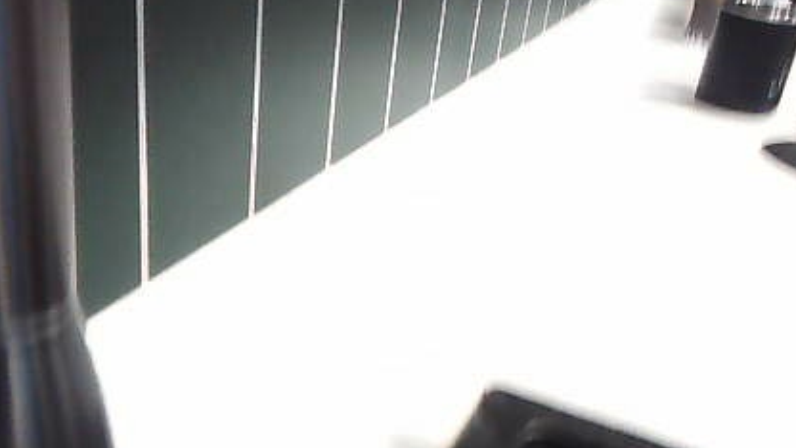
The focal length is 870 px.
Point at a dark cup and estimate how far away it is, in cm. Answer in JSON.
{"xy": [754, 41], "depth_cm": 83.9}
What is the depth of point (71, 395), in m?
0.158
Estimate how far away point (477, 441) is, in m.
0.355
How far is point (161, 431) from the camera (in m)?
0.348
